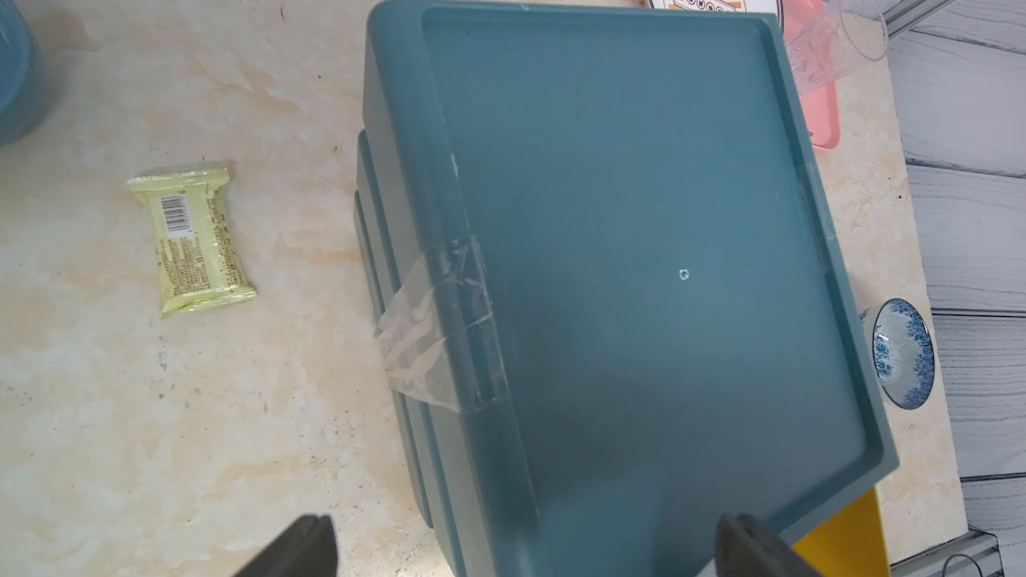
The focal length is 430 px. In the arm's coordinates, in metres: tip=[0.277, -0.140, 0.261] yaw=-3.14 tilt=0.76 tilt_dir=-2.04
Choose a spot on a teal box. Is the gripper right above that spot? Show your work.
Teal box: pixel (616, 244)
Where the gripper would land: (469, 490)
Offset right in the image: about 0.052 m
Offset up in the image: about 0.073 m
Image right, in the arm's axes = (cos(yaw), sin(yaw)) = (cos(-3.14), sin(-3.14)) = (-1.000, -0.002)
Image up, in the arm's axes = (-sin(yaw), cos(yaw)) = (0.002, -1.000)
Move = offset right * image right + offset up * image up = 0.052 * (-1.000, -0.002) + 0.073 * (0.002, -1.000) = (-0.052, -0.073) m
New position = tip + move = (0.277, -0.140) + (-0.052, -0.073) = (0.225, -0.213) m
Distance to move = sqrt((-0.052)^2 + (-0.073)^2) = 0.090 m
Lined up (within 0.02 m)? 0.090 >= 0.02, so no
